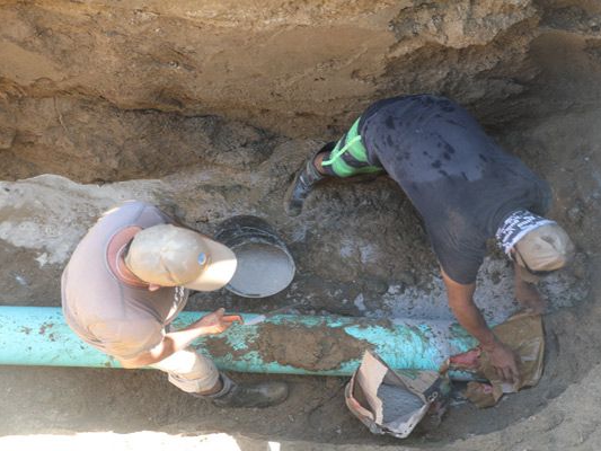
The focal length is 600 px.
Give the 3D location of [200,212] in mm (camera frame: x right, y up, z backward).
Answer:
(-624, 81, -3819)

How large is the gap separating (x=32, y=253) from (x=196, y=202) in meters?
1.04

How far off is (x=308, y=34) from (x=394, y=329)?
61.9 inches

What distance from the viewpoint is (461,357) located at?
10.1ft

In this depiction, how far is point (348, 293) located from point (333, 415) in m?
0.75

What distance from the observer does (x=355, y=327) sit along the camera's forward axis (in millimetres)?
3211

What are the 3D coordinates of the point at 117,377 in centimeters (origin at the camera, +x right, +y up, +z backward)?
(-102, -85, -344)

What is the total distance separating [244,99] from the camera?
134 inches

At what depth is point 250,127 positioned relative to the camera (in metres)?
3.68

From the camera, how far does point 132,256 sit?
2303mm

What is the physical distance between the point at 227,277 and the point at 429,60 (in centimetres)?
155

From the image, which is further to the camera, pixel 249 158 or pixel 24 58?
pixel 249 158

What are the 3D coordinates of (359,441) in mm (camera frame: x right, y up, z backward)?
(294, -1080, -3014)

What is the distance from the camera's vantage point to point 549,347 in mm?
3101

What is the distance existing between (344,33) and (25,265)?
93.9 inches

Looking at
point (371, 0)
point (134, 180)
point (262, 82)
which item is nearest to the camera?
point (371, 0)

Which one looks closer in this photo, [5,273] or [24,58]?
[24,58]

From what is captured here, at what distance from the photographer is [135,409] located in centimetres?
333

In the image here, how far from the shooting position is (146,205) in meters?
2.73

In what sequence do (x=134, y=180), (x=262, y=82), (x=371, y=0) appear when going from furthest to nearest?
1. (x=134, y=180)
2. (x=262, y=82)
3. (x=371, y=0)

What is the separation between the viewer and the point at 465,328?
10.0ft

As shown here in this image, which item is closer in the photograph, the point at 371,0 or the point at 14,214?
the point at 371,0

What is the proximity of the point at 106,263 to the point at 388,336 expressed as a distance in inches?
58.5
